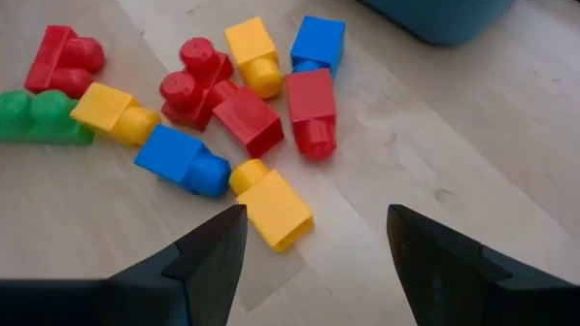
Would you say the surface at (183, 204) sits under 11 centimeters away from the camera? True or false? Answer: false
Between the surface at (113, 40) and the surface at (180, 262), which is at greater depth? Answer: I think the surface at (113, 40).
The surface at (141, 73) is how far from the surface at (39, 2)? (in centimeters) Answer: Somewhere around 16.6 centimeters.
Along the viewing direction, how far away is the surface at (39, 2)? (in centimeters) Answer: About 32.4 centimeters.
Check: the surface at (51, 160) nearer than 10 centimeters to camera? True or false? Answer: false
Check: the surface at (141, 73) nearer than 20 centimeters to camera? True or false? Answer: false
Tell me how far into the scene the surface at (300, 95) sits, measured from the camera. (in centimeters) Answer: Roughly 21.2 centimeters.
